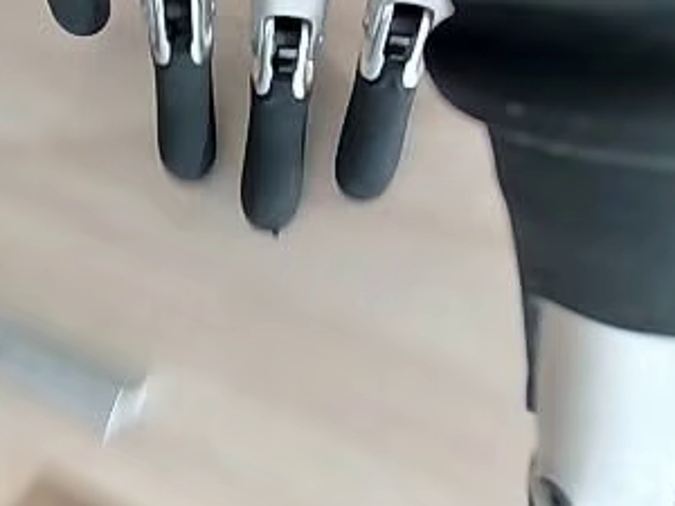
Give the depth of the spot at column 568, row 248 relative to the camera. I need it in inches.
2.8in
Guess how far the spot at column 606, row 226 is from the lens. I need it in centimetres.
6.7cm
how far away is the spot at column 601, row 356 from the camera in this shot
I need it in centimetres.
7.8cm
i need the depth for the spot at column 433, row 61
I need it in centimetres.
7.4cm
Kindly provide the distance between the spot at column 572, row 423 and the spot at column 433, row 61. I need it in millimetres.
44mm
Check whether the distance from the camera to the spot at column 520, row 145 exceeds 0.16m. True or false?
false
